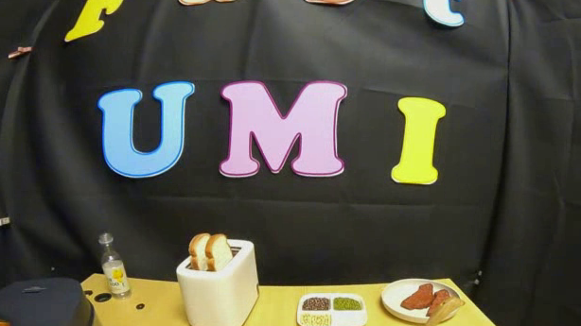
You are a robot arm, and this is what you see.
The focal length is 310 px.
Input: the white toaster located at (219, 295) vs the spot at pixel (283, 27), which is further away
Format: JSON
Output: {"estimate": "spot at pixel (283, 27)"}
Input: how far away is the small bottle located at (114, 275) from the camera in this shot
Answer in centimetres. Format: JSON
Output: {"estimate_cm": 65.6}
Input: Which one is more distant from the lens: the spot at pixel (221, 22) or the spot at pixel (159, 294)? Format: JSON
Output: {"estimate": "spot at pixel (221, 22)"}
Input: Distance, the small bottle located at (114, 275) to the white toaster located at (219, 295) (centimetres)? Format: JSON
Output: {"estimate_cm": 35.8}
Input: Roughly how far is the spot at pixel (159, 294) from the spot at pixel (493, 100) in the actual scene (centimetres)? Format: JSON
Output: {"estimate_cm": 129.9}
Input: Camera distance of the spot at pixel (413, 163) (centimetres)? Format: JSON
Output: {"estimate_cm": 90.0}
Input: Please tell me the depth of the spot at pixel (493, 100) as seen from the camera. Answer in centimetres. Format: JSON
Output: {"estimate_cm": 91.4}
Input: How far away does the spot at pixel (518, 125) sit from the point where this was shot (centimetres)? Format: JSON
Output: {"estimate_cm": 87.6}
